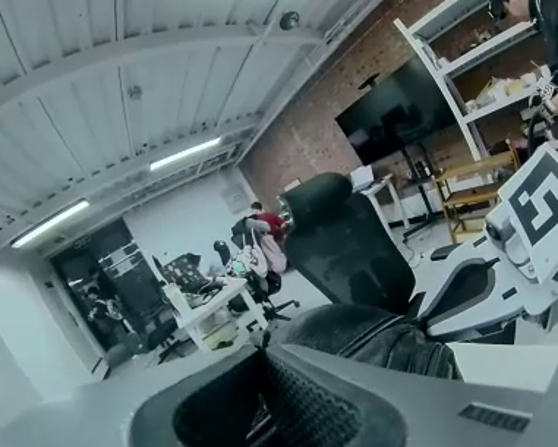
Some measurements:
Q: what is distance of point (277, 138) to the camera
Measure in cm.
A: 410.8 centimeters.
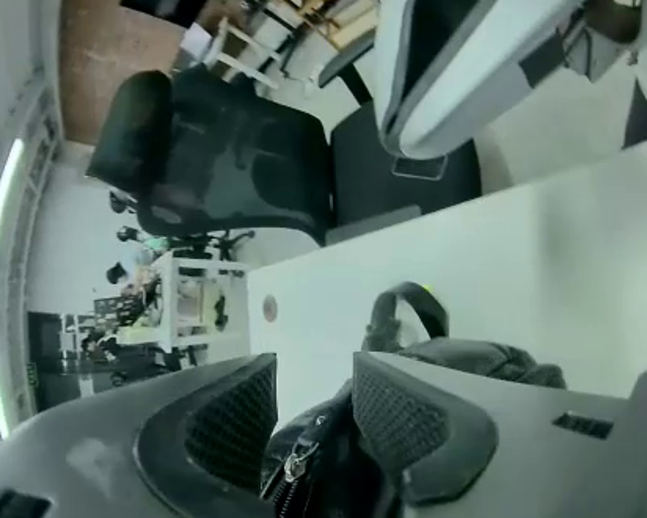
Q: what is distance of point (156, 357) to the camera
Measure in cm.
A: 259.4 centimeters.
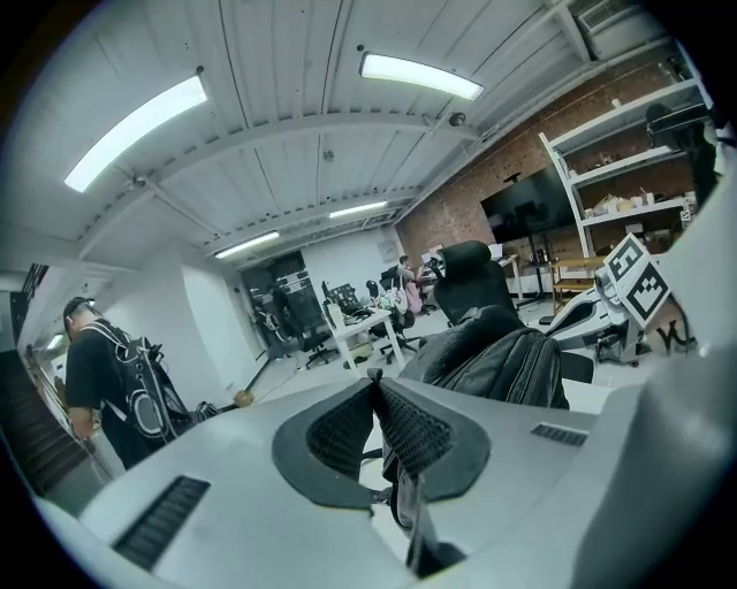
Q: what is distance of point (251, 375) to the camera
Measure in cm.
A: 283.2 centimeters.
